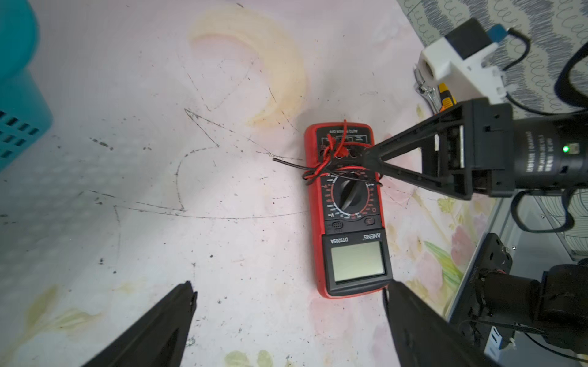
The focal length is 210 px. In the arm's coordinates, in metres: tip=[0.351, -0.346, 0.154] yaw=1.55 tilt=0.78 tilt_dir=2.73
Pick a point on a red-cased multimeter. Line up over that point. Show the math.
Red-cased multimeter: pixel (352, 256)
Where the gripper would land: (244, 260)
Error right in the image: about 0.110 m
Error up in the image: about 0.002 m
Image right, in the arm's axes = (cos(yaw), sin(yaw)) = (cos(1.55), sin(1.55)) = (0.021, 1.000)
Image up, in the arm's axes = (-sin(yaw), cos(yaw)) = (-1.000, 0.021)
Move = error right * image right + error up * image up = 0.110 * (0.021, 1.000) + 0.002 * (-1.000, 0.021) = (0.000, 0.110) m
Goal = tip + move = (0.351, -0.346) + (0.000, 0.110) = (0.351, -0.236) m
Distance to move = sqrt(0.000^2 + 0.110^2) = 0.110 m
Lined up before the move (within 0.02 m)? 0.110 >= 0.02, so no
